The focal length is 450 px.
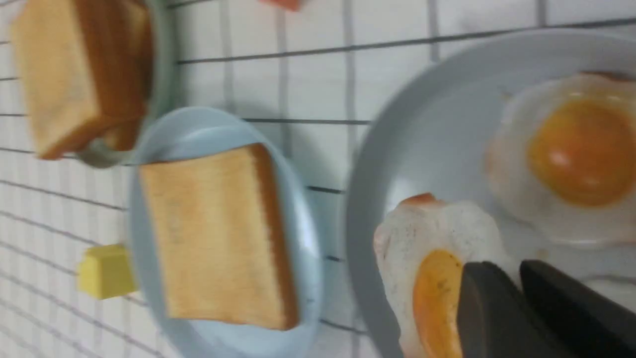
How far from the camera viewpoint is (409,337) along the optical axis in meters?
0.156

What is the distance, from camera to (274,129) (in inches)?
11.04

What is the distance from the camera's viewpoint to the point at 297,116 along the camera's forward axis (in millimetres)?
268

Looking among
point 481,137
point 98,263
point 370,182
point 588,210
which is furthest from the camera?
point 98,263

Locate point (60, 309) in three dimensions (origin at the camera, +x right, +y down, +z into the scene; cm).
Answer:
(-28.6, 13.1, 48.6)

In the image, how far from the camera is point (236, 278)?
28.9 cm

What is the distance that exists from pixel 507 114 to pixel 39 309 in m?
0.551

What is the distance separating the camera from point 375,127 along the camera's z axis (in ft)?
0.720

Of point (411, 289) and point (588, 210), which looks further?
point (588, 210)

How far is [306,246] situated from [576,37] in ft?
0.570

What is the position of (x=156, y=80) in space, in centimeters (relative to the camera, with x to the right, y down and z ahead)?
(-11.9, -7.4, 31.4)

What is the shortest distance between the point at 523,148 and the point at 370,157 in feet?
0.236

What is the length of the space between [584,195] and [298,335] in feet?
0.598

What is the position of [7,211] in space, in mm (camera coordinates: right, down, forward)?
(-387, 29, 547)

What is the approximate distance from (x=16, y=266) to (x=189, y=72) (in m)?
0.400

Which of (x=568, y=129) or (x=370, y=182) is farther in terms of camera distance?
(x=370, y=182)

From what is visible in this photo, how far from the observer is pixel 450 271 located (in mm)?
140

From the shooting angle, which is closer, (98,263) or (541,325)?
(541,325)

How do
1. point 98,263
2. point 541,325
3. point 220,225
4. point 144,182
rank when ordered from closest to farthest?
point 541,325, point 220,225, point 144,182, point 98,263

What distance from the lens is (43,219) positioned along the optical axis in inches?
19.19

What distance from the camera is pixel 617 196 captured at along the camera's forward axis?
0.559ft

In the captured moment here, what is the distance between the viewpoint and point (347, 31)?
24.2 cm

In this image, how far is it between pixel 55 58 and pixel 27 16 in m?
0.054
